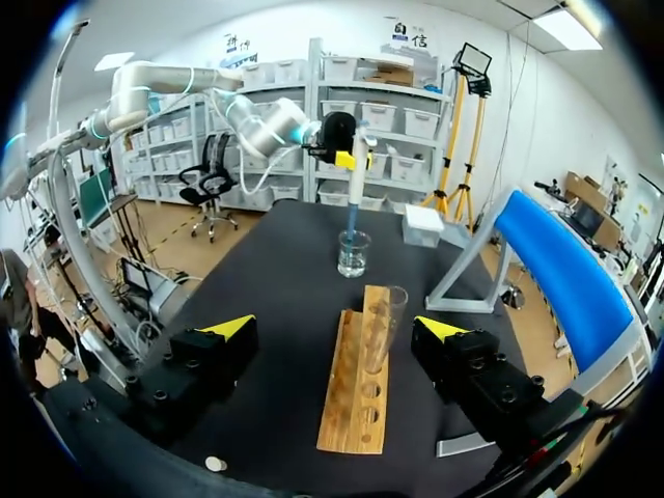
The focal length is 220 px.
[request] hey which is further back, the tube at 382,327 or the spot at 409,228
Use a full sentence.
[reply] Between the tube at 382,327 and the spot at 409,228, the greater distance from the camera belongs to the spot at 409,228.
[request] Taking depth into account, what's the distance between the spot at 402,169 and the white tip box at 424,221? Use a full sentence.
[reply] The direct distance between the spot at 402,169 and the white tip box at 424,221 works out to 132.6 cm.
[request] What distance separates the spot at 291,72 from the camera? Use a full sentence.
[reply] The camera is separated from the spot at 291,72 by 145.2 cm.
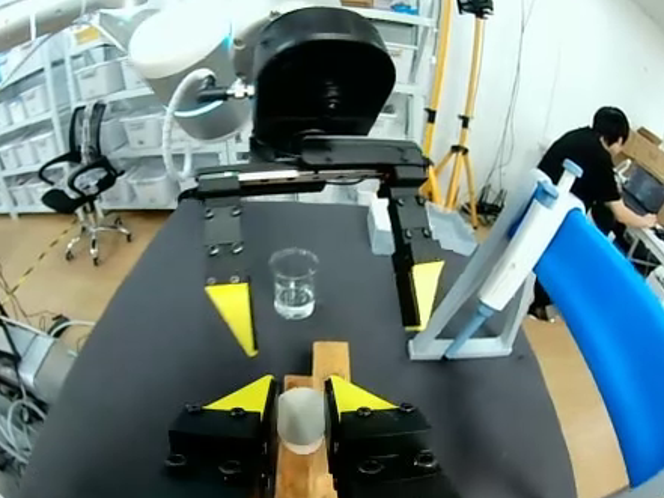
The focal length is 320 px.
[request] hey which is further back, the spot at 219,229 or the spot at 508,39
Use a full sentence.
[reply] Between the spot at 219,229 and the spot at 508,39, the greater distance from the camera belongs to the spot at 508,39.
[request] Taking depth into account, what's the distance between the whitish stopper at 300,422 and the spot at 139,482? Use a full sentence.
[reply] The direct distance between the whitish stopper at 300,422 and the spot at 139,482 works out to 30.3 cm.
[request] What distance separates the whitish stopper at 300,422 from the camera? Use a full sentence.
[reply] The camera is separated from the whitish stopper at 300,422 by 8.8 cm.
